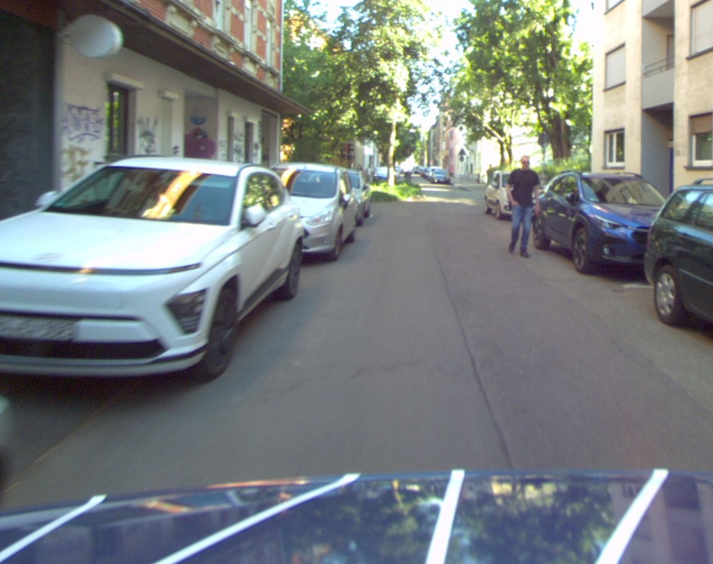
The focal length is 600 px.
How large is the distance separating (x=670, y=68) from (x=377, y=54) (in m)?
14.2

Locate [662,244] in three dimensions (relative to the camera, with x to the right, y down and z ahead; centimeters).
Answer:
(318, -35, 576)

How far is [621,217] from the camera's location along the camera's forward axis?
27.3 ft

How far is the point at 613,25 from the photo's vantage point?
18.1 meters

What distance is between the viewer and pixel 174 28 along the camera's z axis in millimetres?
12853

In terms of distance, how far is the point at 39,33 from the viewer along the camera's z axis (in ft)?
25.6

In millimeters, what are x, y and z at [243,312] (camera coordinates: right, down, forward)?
(-885, 217, 5436)

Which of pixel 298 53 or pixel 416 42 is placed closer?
pixel 416 42

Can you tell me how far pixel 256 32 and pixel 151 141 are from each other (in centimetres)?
866

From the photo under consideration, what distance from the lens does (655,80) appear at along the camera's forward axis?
15.1m

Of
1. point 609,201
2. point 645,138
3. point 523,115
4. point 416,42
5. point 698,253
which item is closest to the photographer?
point 698,253

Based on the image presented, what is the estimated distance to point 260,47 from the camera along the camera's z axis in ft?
65.4

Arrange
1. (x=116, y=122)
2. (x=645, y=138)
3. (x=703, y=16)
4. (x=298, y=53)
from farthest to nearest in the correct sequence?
(x=298, y=53)
(x=645, y=138)
(x=703, y=16)
(x=116, y=122)

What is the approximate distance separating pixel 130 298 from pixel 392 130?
27.6 m

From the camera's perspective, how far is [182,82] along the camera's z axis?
13547mm

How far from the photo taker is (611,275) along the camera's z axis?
9.28 meters

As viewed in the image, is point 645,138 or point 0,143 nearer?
point 0,143

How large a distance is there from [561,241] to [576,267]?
926 millimetres

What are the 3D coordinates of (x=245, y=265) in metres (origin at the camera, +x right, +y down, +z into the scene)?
(-0.87, -0.17, 5.38)

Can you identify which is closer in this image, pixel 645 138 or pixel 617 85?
pixel 645 138

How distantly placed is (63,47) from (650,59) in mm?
15158

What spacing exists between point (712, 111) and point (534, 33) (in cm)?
2138

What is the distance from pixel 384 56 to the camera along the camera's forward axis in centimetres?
2662
